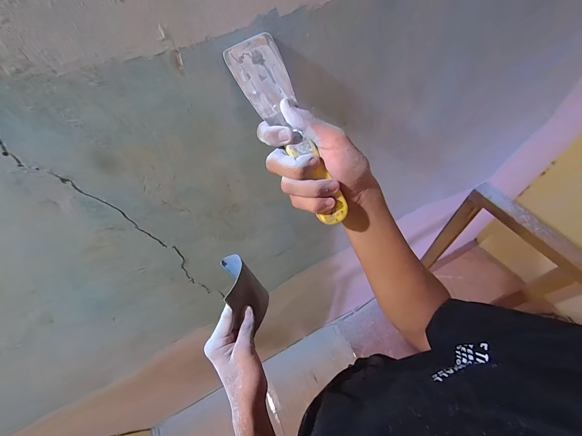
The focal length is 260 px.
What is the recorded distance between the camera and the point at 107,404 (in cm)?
115.4

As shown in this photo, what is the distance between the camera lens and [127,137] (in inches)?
9.80

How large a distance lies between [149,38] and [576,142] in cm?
164.3

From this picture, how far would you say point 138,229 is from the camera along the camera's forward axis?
13.29 inches

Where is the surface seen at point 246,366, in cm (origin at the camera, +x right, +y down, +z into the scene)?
(-5.5, 18.5, 32.1)

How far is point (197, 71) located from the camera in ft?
0.77

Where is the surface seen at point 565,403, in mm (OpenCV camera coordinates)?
(168, 114, 158)

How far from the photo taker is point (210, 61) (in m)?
0.23

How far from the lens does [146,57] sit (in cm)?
21.1

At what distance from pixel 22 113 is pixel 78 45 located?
2.80 inches

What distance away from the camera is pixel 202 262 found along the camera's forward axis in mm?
465

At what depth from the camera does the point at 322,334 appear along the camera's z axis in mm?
1492

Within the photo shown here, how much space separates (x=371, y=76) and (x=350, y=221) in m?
0.20

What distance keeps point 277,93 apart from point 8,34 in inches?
7.40

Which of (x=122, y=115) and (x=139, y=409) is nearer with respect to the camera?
(x=122, y=115)

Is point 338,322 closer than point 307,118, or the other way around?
point 307,118

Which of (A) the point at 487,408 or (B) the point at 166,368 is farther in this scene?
(B) the point at 166,368

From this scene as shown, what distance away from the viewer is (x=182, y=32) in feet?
0.69

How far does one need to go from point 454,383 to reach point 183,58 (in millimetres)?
366

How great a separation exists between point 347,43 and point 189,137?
20.2 centimetres

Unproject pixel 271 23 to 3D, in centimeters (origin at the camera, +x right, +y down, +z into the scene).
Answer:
(-1.7, -17.7, 23.4)

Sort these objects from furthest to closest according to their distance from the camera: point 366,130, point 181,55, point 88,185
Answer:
point 366,130 > point 88,185 > point 181,55

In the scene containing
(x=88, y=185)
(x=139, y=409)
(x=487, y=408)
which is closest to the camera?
(x=487, y=408)
